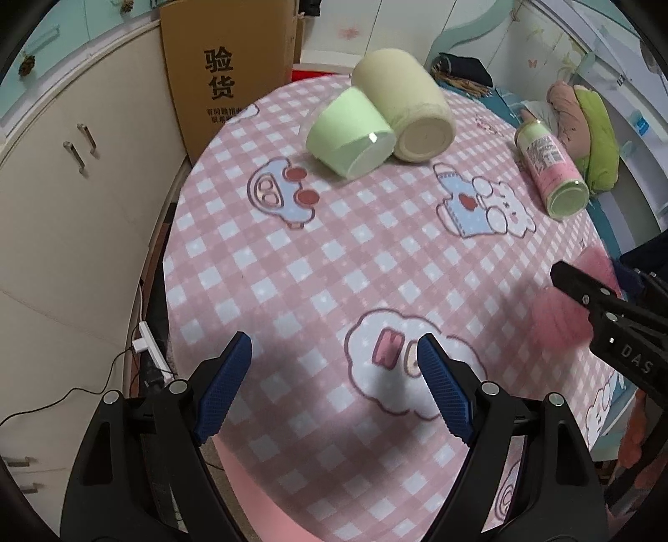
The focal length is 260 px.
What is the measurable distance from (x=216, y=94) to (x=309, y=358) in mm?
1007

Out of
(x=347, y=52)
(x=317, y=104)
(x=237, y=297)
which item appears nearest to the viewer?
(x=237, y=297)

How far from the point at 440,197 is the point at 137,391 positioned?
1012mm

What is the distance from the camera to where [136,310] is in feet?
2.336

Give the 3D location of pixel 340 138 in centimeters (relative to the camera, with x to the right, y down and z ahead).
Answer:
(0.4, -8.3, 15.0)

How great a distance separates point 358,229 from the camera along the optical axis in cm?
17.0

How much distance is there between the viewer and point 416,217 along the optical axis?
0.603 ft

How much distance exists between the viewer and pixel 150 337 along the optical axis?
68.4cm

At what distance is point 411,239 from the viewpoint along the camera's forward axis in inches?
6.86

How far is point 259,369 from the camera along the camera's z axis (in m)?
0.123

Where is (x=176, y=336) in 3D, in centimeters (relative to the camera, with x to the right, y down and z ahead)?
(-8.9, 3.8, 12.1)

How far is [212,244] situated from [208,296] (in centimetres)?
3.4

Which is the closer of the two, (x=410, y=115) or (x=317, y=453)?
(x=317, y=453)

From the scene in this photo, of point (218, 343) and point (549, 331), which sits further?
point (549, 331)

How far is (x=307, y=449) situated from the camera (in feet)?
0.353

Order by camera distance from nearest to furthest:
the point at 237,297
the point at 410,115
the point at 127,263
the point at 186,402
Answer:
the point at 186,402 < the point at 237,297 < the point at 410,115 < the point at 127,263

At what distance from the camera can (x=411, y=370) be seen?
0.135m

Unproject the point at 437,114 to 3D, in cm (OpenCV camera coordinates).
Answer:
(7.7, -11.6, 15.7)

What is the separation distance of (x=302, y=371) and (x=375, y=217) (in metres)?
0.113

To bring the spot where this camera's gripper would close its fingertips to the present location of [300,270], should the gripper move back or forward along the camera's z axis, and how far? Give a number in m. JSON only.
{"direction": "forward", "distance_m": 0.021}

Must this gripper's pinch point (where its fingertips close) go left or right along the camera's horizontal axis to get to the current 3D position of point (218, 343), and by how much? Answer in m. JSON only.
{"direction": "left", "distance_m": 0.062}

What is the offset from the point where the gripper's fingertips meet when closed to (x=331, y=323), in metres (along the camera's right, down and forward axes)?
(-0.002, -0.004, 0.010)

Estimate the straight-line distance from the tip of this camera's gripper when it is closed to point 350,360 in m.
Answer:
0.018

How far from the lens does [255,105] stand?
0.732ft

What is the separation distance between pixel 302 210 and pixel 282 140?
82mm

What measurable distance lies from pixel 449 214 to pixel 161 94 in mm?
1032

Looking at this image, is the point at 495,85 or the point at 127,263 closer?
the point at 127,263
